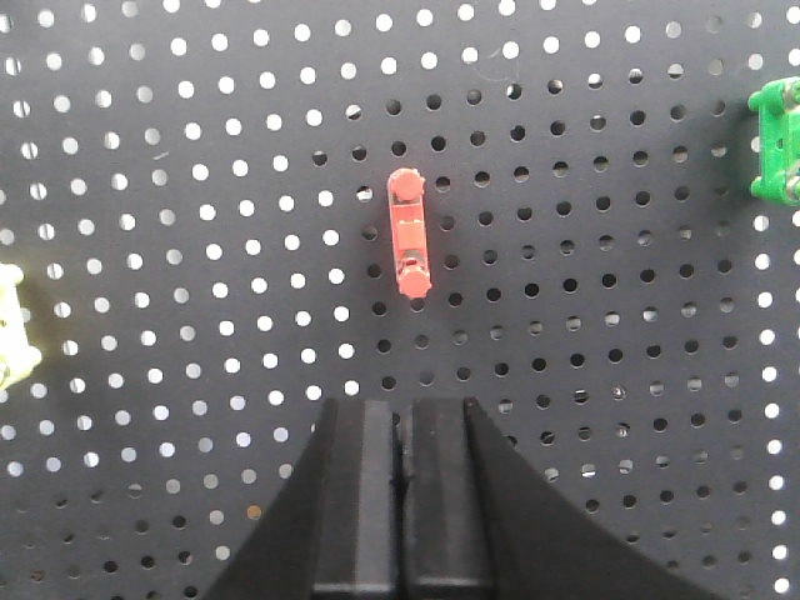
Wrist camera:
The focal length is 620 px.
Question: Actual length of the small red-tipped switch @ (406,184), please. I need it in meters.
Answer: 0.047 m.

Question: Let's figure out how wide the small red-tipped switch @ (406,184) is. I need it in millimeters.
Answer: 12 mm.

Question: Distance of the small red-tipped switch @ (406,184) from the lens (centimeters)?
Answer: 22.3 cm.

